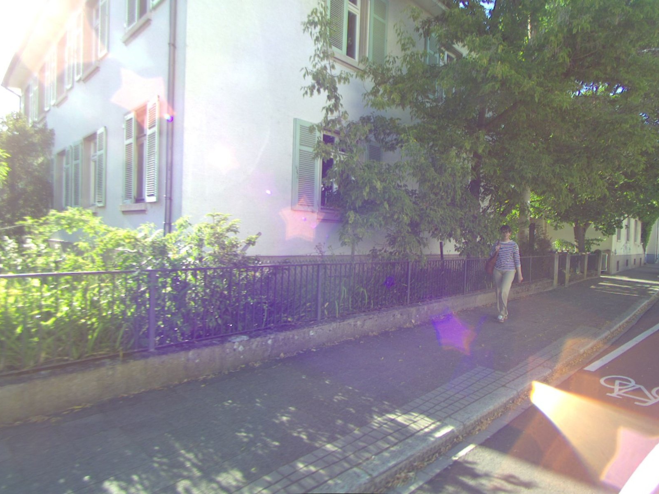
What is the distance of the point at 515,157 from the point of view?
753 centimetres

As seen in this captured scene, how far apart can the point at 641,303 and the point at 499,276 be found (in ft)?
17.9

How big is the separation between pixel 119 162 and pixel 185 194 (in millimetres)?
3191

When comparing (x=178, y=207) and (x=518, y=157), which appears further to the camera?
(x=518, y=157)

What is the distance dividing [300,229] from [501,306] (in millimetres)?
4109

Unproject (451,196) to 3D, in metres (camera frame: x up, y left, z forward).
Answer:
(0.90, -2.25, 7.48)

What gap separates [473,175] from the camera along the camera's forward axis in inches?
358

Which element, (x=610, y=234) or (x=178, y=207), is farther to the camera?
(x=610, y=234)

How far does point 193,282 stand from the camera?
408 centimetres

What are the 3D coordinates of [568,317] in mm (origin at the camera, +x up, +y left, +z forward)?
(-1299, -4592, 7743)

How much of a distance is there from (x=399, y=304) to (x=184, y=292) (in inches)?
150

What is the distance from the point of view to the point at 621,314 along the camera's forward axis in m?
8.37

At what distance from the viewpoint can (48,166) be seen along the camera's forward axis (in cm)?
1371

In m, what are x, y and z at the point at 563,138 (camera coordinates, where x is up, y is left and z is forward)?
(2.35, -5.25, 8.99)

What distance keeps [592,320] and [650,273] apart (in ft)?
58.0

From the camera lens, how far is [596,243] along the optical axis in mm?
21909

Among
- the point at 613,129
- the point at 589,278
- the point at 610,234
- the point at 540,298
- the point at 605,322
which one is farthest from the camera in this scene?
the point at 610,234

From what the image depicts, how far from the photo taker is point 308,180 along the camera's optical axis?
27.0ft

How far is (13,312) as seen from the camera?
345 centimetres

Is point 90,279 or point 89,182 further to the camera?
point 89,182

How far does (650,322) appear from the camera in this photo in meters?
7.84

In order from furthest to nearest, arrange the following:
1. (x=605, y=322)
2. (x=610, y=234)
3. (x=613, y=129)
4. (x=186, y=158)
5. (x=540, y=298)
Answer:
(x=610, y=234) > (x=540, y=298) > (x=605, y=322) > (x=613, y=129) > (x=186, y=158)

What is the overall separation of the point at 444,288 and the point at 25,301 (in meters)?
6.75
